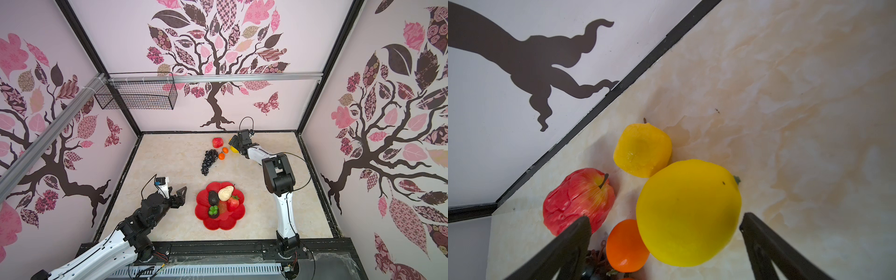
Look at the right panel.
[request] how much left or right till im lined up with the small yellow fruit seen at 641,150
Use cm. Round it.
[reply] left by 2 centimeters
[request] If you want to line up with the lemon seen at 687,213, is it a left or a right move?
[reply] right
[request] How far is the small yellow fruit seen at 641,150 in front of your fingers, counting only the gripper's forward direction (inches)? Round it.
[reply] 2 inches
